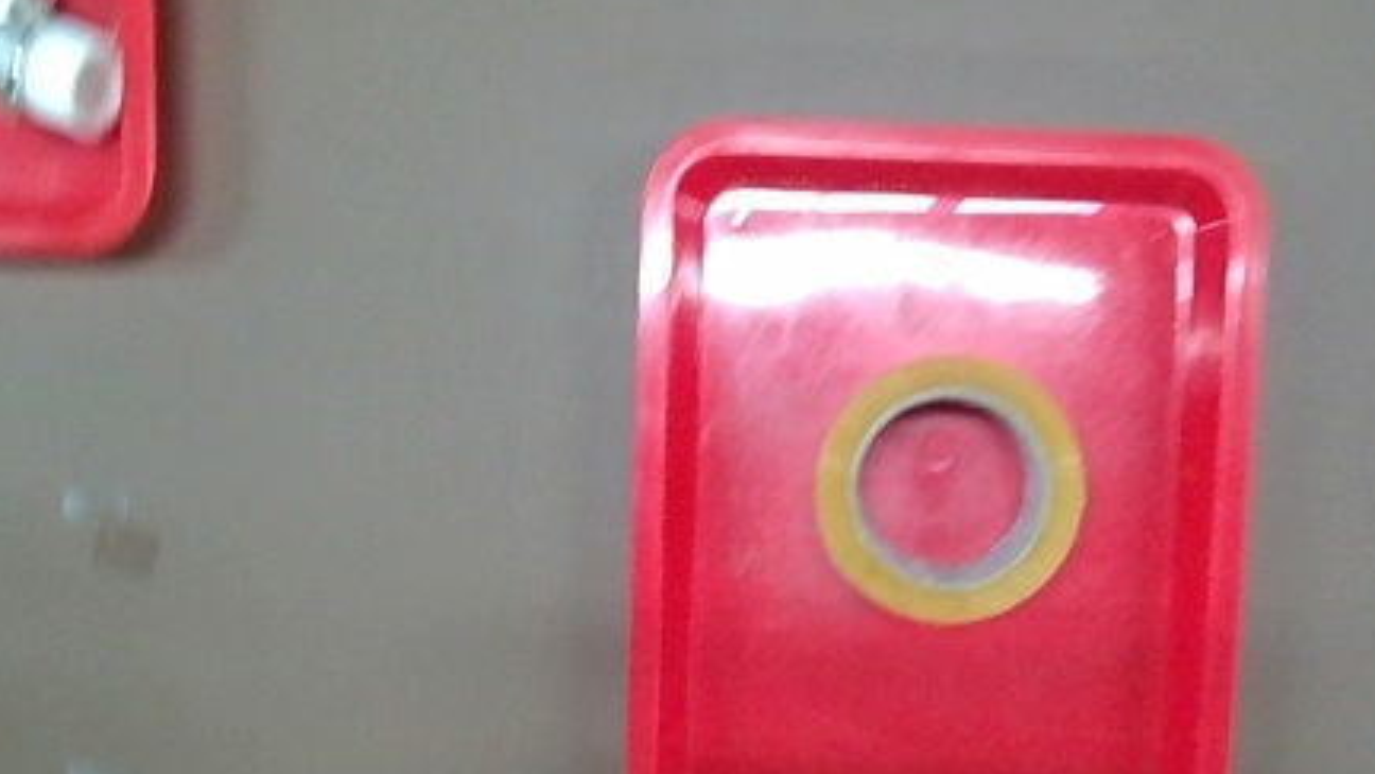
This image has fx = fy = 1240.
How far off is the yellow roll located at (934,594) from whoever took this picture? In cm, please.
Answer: 55.1 cm.
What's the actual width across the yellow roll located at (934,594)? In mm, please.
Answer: 119 mm.
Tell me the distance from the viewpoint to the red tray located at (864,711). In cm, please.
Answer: 57.0 cm.
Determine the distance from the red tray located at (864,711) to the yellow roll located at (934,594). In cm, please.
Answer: 6.7 cm.
